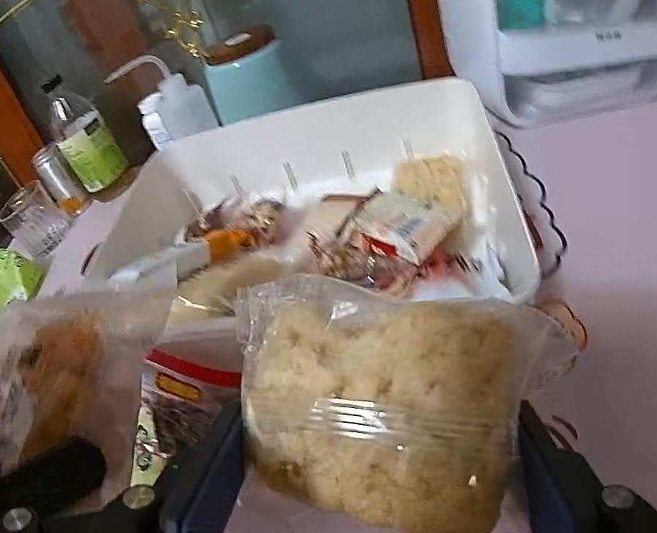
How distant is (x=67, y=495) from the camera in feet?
0.32

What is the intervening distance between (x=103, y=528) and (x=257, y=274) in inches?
9.61

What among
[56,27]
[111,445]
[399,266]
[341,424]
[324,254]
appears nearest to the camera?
[341,424]

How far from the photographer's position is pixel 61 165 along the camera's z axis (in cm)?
54.6

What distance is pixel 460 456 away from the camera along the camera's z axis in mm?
87

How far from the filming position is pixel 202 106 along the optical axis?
1.610 feet

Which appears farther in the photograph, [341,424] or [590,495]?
[341,424]

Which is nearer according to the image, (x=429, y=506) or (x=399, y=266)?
(x=429, y=506)

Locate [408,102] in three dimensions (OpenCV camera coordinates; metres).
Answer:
(0.067, -0.144, 0.370)

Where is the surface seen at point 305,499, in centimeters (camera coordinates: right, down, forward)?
(-0.7, 5.6, 9.8)

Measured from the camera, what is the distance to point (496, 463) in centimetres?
8.7

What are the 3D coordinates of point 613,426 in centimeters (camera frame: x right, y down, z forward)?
(16.3, 9.2, 21.0)

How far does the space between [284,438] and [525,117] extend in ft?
1.37

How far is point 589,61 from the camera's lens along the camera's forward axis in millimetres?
344

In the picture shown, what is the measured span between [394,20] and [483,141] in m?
0.32

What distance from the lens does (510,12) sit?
340 millimetres

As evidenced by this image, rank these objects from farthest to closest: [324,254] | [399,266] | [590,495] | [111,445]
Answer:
[324,254], [399,266], [111,445], [590,495]

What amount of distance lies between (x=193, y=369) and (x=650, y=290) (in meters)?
0.31

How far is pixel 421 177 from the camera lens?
1.169 feet

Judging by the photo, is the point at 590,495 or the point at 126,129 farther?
the point at 126,129

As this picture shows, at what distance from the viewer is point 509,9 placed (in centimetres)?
34.1

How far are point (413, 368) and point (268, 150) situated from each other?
14.02 inches

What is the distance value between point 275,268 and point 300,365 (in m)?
0.21
